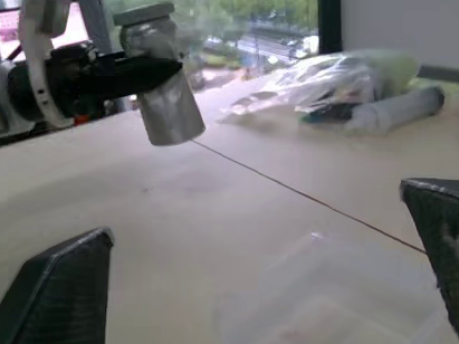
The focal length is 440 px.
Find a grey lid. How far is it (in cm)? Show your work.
Pixel: (139, 16)
Edges: (114, 21), (173, 6)
Apparent span = sqrt((173 - 114)^2 + (21 - 6)^2) = 61 px
Actual span: about 4.9 cm
Distance = focal length * actual span / apparent span = 440 * 4.9 / 61 = 35.3 cm
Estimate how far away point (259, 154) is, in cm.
51.4
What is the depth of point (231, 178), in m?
0.466
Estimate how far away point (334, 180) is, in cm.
44.7
